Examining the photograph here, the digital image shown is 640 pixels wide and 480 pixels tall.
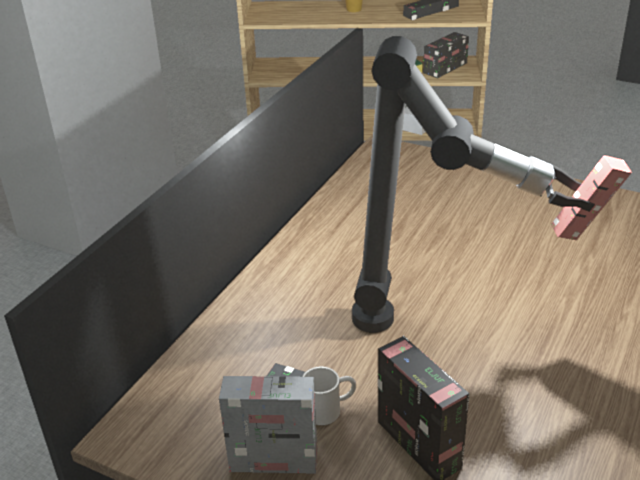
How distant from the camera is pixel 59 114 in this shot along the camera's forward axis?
112.40 inches

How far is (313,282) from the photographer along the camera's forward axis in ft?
6.57

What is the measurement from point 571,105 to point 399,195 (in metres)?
2.04

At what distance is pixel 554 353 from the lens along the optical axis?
178.1 centimetres

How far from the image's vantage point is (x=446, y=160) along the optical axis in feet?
5.01

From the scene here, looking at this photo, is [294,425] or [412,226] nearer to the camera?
[294,425]

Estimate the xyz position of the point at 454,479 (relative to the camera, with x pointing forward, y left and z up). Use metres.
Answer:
(1.529, -0.241, -0.428)

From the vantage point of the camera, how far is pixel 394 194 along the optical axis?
65.99 inches

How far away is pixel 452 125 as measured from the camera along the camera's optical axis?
151.9cm

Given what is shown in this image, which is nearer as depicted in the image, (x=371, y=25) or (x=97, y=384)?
(x=97, y=384)

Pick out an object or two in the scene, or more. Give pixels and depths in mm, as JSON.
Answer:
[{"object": "box", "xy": [269, 423], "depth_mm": 1478}]

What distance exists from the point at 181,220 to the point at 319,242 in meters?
0.43

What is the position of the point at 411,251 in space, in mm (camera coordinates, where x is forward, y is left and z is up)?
(2089, -224, -28)

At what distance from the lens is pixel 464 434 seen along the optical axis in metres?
1.49

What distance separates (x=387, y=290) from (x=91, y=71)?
5.314ft

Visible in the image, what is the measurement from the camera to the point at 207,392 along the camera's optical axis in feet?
5.66

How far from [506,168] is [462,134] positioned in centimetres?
10.8

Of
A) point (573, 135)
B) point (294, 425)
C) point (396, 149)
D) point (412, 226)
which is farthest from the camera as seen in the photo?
point (573, 135)
